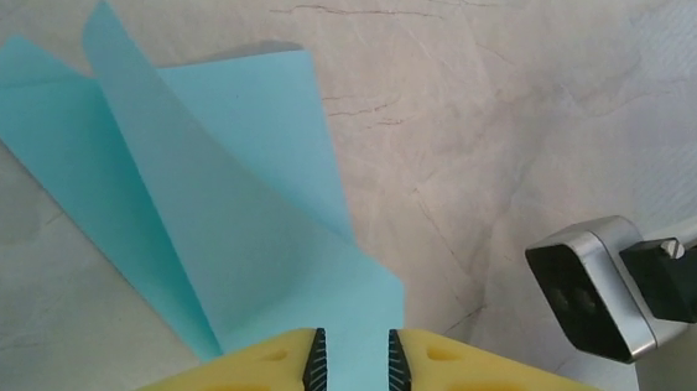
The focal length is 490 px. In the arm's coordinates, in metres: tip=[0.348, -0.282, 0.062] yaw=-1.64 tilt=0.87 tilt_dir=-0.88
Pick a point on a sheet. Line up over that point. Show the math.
Sheet: pixel (230, 207)
Spot straight below the gripper: (247, 319)
Gap right in the image ≈ -0.006 m
Gap up in the image ≈ 0.029 m
Image right, in the arm's axes = (cos(yaw), sin(yaw)) = (cos(-1.64), sin(-1.64)) = (-0.069, -0.998)
Image up, in the arm's axes = (-sin(yaw), cos(yaw)) = (0.998, -0.069)
Move = gap right × image right + gap up × image up = -0.006 × (-0.069, -0.998) + 0.029 × (0.998, -0.069) = (0.029, 0.004) m
Target = tip + move = (0.348, -0.282) + (0.029, 0.004) = (0.377, -0.278) m
Length of the move = √(0.029² + 0.004²) = 0.029 m
Already lined up (within 0.02 m)? 0.029 ≥ 0.02, so no
